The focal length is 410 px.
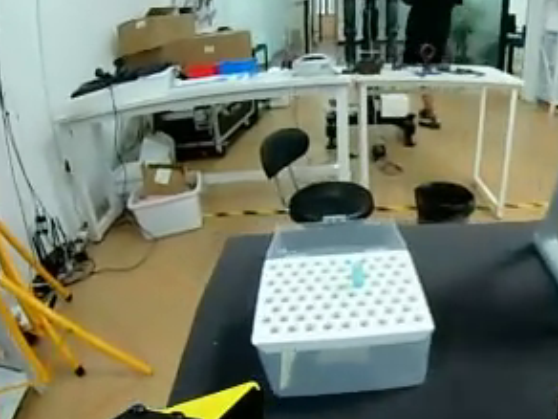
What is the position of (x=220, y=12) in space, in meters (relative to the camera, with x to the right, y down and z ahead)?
(-0.956, -2.624, 5.054)

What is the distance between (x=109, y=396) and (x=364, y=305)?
4.316 ft

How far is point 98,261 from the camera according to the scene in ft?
6.805

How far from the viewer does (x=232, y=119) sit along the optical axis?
336.7cm

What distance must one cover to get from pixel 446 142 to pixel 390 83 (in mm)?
1599

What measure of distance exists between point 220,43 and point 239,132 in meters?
1.017

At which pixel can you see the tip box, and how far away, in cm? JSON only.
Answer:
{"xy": [341, 318], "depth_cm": 28.0}

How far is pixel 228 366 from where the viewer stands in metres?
0.341

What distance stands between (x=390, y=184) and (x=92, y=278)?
1.803 metres

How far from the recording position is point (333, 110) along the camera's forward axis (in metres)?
3.177

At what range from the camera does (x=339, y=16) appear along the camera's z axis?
5.319m

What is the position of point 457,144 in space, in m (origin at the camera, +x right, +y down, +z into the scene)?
(1.371, -0.531, 2.933)

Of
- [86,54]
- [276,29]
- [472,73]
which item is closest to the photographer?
[472,73]

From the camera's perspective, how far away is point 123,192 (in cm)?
245.2

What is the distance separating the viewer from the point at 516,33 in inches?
189.37

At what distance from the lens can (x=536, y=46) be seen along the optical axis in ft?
12.712

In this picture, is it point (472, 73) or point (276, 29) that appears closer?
point (472, 73)

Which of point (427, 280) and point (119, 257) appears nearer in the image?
point (427, 280)
